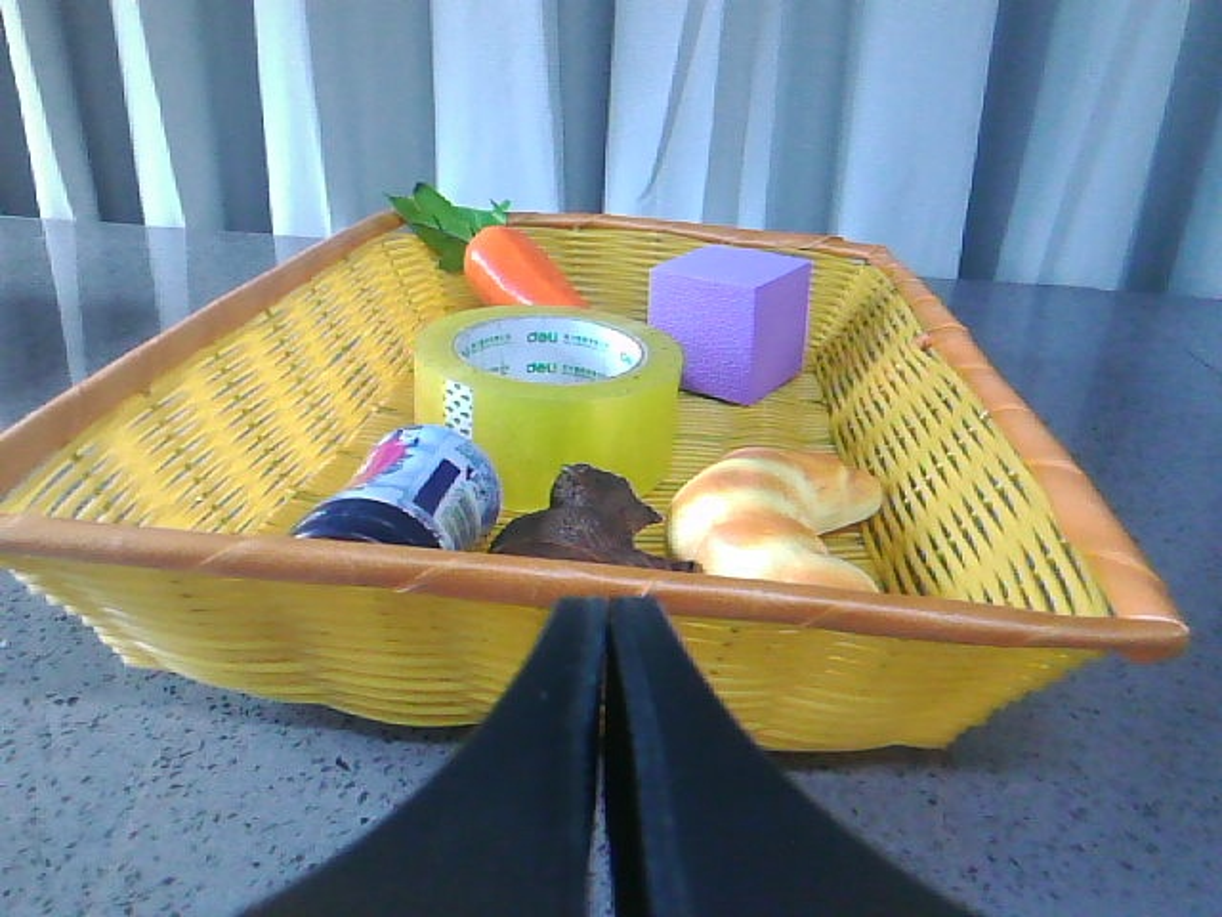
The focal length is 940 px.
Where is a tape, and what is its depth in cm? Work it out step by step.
Position in the image: (548, 396)
Edges: (415, 410), (678, 410)
Span in the image = 678 - 415 = 263 px
Real span: about 10.4 cm
Distance from the camera = focal length * real span / span in the image = 940 * 10.4 / 263 = 37.2 cm
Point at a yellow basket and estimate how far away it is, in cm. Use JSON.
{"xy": [993, 430], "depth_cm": 30.7}
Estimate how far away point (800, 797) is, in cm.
6.9
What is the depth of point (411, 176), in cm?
75.9
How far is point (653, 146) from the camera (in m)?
0.702
